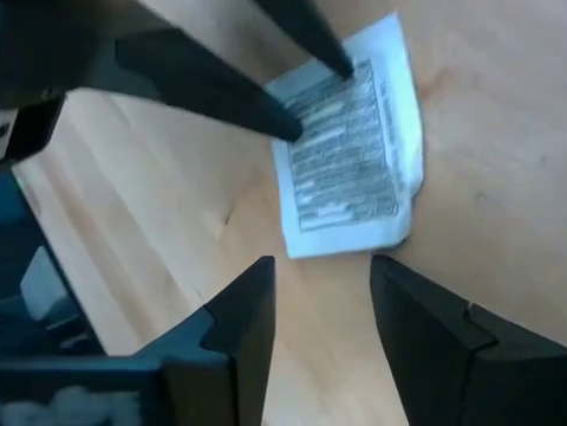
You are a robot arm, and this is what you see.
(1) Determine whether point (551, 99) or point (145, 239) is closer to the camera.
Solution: Point (551, 99)
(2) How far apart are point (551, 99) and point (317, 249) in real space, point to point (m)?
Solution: 0.070 metres
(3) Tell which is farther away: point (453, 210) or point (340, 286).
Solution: Point (340, 286)
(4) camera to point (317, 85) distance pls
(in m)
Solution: 0.110 metres
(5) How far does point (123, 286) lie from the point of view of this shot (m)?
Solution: 0.241 metres
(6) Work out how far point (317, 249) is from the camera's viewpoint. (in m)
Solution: 0.119 metres
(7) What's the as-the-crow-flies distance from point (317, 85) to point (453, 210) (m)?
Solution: 0.051 metres
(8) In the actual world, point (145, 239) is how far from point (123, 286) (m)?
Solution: 0.053 metres
